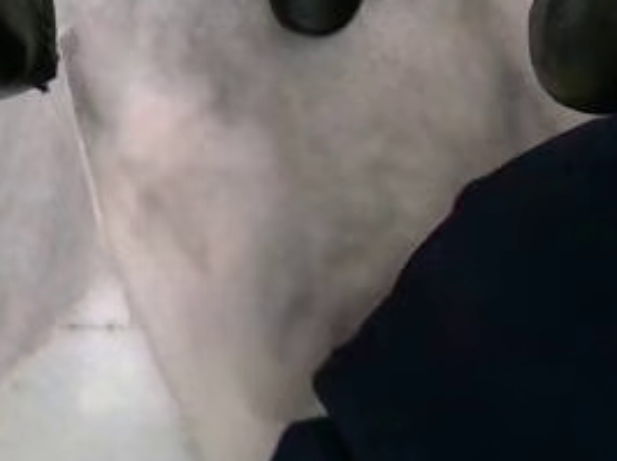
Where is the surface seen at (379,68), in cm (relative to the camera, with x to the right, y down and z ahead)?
(4.7, -11.0, 62.3)

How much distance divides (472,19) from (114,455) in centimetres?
38.2

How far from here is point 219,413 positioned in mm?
640

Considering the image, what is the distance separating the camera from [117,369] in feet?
2.064

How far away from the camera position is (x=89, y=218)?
616 millimetres

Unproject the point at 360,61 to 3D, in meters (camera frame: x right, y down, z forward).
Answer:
(0.035, -0.115, 0.621)

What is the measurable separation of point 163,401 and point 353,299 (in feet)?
0.479

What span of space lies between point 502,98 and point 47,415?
0.375 m

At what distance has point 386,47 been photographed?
0.622 metres

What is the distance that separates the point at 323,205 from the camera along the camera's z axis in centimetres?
63.0

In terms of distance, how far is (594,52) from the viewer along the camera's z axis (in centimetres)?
9.2

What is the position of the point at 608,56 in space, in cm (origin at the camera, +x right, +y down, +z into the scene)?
(3.0, -1.7, 9.1)

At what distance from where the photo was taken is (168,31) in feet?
1.992

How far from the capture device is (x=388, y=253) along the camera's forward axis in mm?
637

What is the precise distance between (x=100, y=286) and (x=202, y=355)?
8.3cm

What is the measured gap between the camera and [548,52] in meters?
0.100
